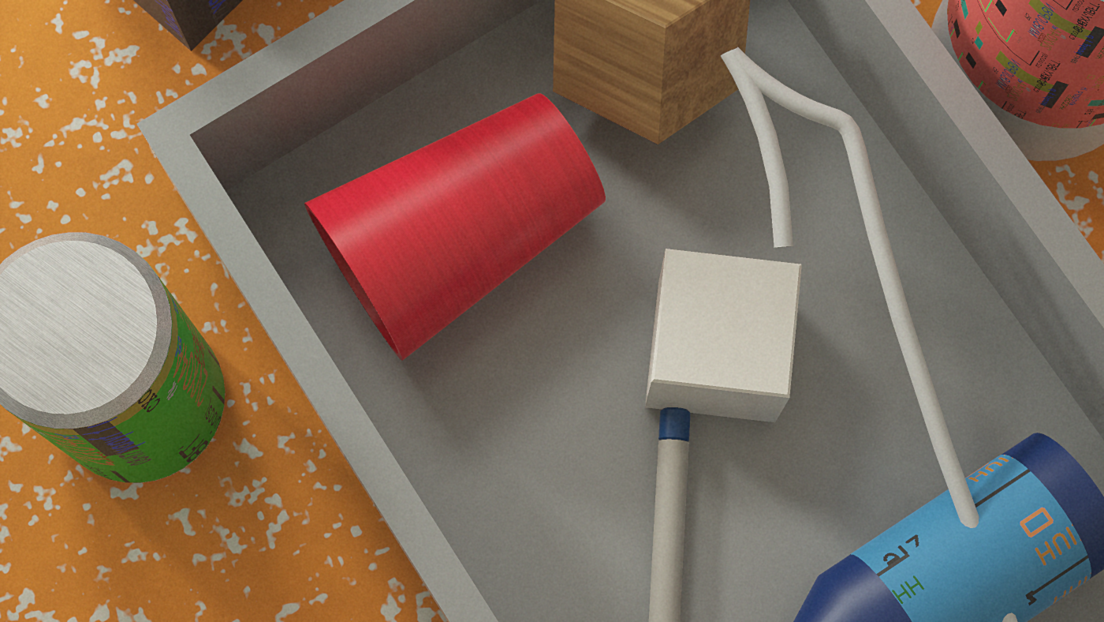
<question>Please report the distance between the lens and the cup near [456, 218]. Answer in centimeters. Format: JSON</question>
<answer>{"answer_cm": 73.0}</answer>
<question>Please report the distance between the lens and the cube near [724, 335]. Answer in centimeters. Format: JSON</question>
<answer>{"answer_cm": 73.4}</answer>
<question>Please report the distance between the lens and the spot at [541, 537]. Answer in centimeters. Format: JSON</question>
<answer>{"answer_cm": 76.6}</answer>
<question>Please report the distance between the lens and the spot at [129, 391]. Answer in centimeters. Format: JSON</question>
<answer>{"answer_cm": 65.9}</answer>
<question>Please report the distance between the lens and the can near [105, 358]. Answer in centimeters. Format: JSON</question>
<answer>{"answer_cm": 66.0}</answer>
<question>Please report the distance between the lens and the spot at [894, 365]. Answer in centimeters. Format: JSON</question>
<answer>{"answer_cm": 78.2}</answer>
